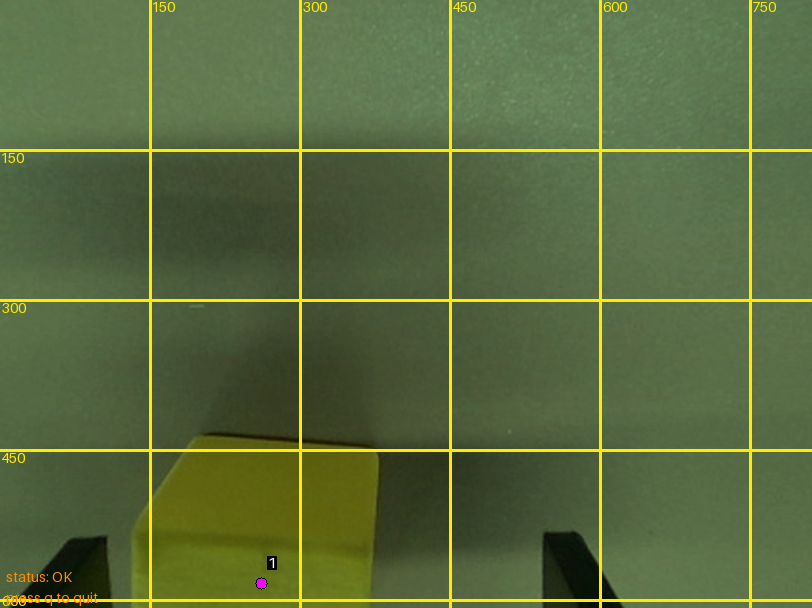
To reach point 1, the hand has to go left.
